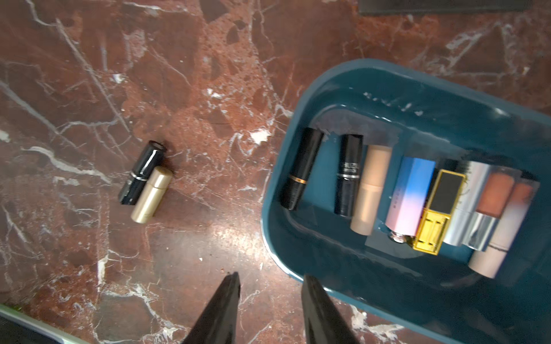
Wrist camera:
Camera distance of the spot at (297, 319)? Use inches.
9.3
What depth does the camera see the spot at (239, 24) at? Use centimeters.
19.8
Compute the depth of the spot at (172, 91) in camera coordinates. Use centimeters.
21.5
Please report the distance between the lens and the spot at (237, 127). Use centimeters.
21.3
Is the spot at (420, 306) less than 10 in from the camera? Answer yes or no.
yes
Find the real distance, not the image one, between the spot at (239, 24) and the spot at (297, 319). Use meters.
0.318
